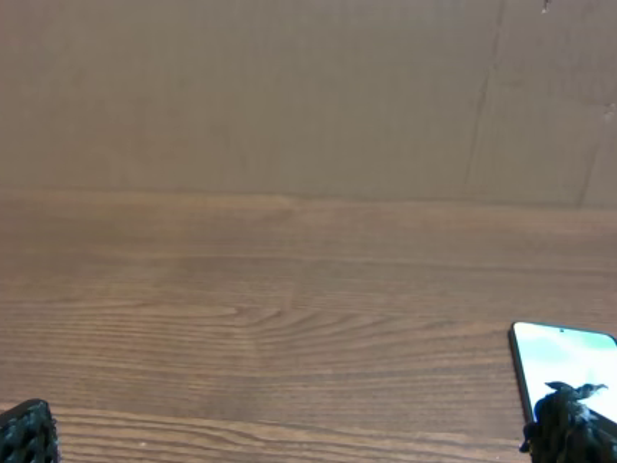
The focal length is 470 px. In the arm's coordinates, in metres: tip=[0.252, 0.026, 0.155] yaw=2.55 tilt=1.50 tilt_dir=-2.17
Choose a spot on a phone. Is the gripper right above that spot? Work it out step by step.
Phone: pixel (565, 354)
Where the gripper would land: below the picture
Error right in the picture ~ 0.214 m
Error up in the picture ~ 0.197 m
Picture right, in the arm's axes = (cos(yaw), sin(yaw)) = (cos(2.55), sin(2.55)) = (-0.830, 0.558)
Picture up, in the arm's axes = (-sin(yaw), cos(yaw)) = (-0.558, -0.830)
Move = error right * picture right + error up * picture up = 0.214 * (-0.830, 0.558) + 0.197 * (-0.558, -0.830) = (-0.288, -0.044) m
Goal = tip + move = (0.252, 0.026) + (-0.288, -0.044) = (-0.036, -0.018) m
Distance to move = sqrt((-0.288)**2 + (-0.044)**2) = 0.291 m
Lined up (within 0.02 m)? 0.291 >= 0.02, so no
